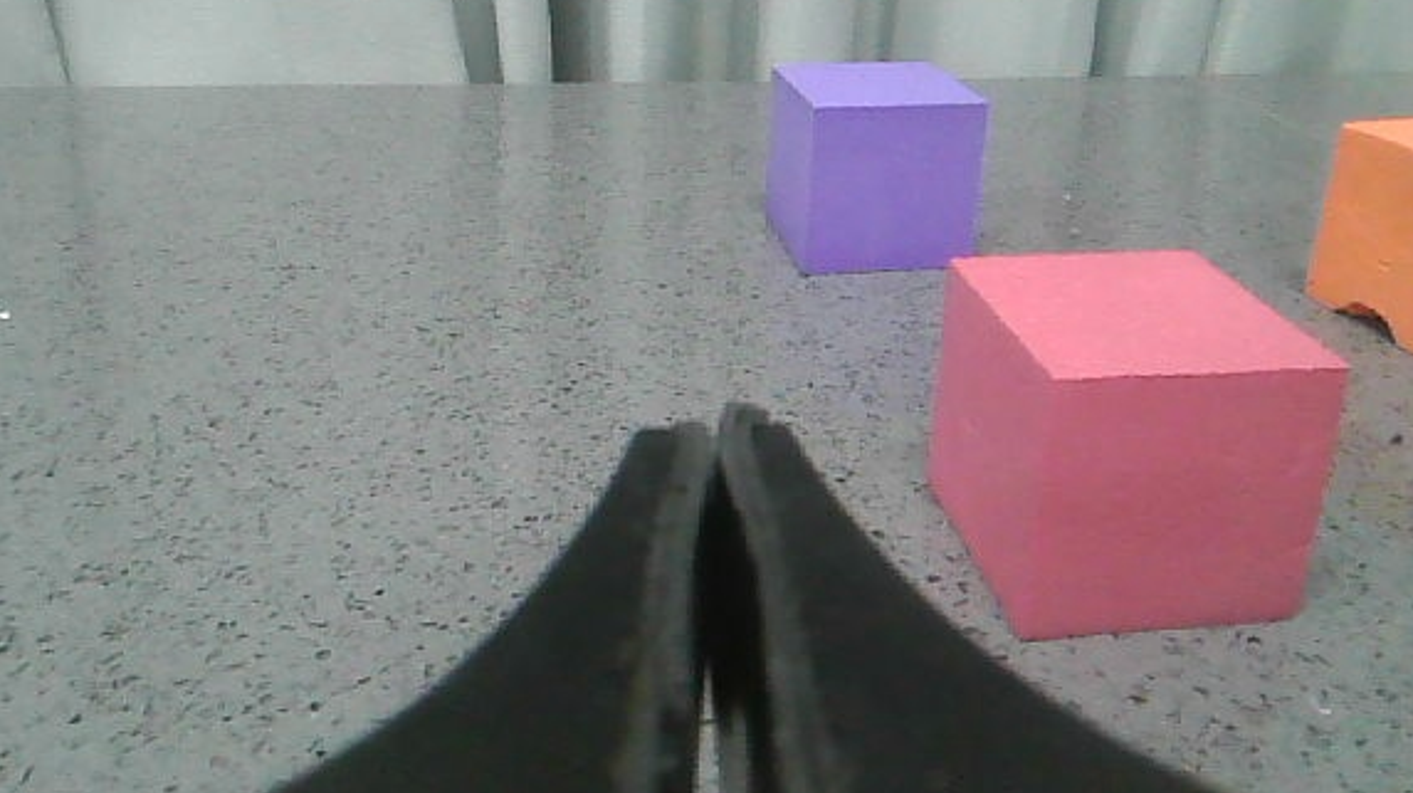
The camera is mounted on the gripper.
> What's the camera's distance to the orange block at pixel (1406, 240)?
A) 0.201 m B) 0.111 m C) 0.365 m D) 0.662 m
C
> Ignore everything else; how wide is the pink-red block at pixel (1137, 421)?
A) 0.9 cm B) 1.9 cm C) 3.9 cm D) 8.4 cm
D
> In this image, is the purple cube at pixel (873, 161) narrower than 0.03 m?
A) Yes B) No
B
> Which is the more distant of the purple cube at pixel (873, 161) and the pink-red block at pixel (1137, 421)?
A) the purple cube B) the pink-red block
A
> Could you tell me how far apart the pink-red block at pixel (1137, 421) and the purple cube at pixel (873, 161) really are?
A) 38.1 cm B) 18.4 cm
B
